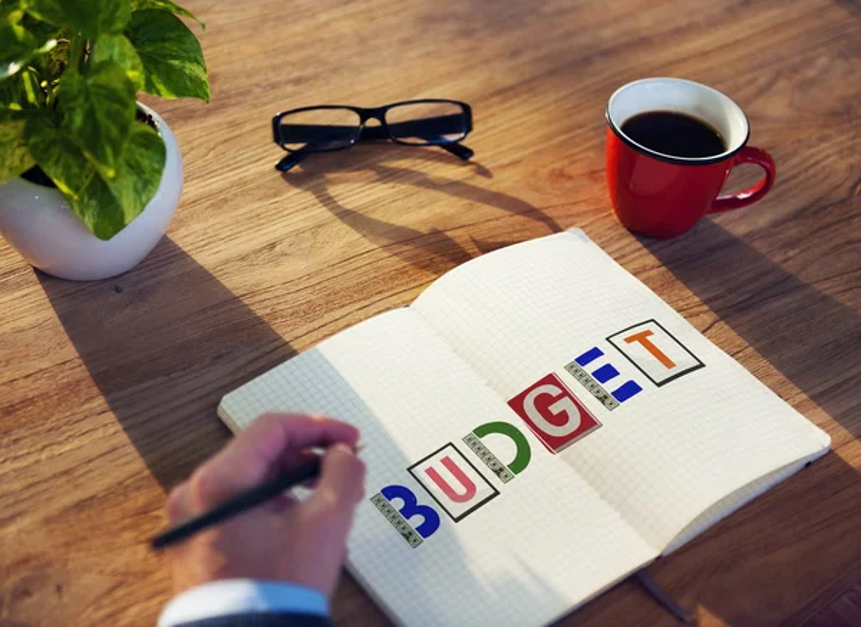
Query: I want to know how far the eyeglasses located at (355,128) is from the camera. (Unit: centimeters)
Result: 106 centimeters
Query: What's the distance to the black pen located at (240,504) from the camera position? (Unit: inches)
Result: 29 inches
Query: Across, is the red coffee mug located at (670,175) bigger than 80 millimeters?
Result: yes
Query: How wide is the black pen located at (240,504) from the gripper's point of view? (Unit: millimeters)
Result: 8 millimeters
